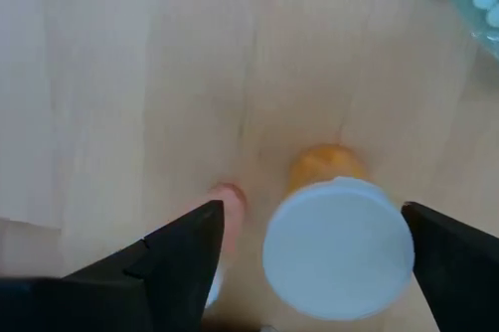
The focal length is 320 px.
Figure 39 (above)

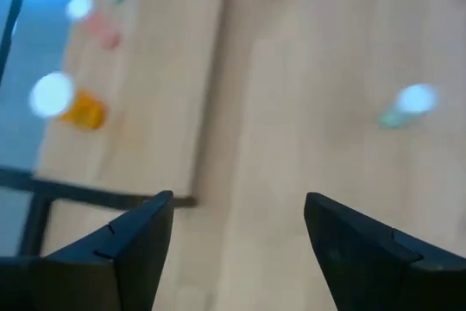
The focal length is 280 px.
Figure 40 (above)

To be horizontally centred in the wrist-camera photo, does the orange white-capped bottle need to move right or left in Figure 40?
right

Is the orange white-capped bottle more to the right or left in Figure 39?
right

